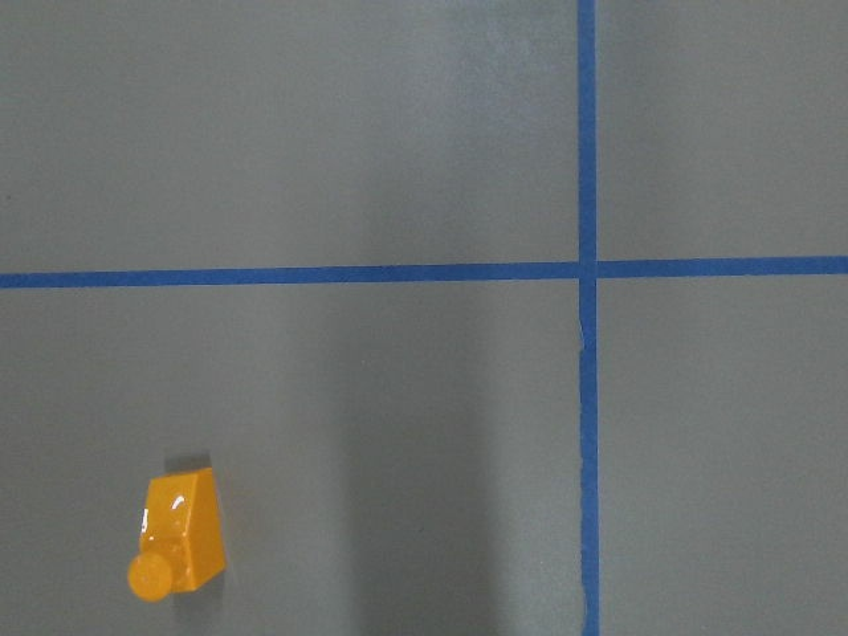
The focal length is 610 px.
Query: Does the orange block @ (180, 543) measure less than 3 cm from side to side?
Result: No.
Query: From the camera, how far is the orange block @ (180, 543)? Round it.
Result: About 35 cm.
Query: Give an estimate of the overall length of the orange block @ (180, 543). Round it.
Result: About 7 cm.
